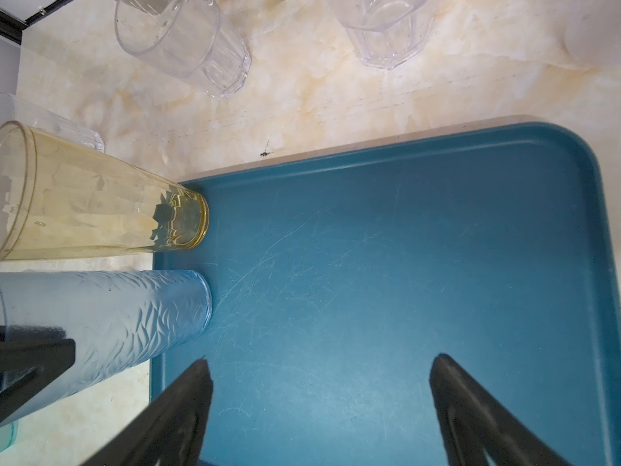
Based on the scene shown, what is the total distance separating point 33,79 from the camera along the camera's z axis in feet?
1.58

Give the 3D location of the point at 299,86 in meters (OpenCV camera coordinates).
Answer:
(-0.011, -0.135, 0.254)

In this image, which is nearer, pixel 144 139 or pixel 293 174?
pixel 293 174

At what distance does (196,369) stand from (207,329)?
20.5 cm

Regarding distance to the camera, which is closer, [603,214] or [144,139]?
[603,214]

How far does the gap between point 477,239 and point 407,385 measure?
0.11m

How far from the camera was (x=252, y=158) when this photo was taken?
10.75 inches

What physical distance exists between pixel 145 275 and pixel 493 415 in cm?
25.6

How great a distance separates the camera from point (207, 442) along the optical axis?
0.27 meters

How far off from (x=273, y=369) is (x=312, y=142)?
199mm

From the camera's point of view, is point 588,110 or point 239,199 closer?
point 588,110

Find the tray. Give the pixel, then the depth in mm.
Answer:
(443,262), 191 mm

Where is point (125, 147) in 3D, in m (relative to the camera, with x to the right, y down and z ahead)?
(-0.249, -0.108, 0.360)

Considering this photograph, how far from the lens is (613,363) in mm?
148

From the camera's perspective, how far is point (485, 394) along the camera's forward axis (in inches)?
2.90

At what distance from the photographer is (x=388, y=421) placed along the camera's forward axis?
0.20 metres

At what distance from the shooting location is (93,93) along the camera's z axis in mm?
401

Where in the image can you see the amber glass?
[79, 218]

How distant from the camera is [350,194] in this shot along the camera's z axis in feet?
0.73
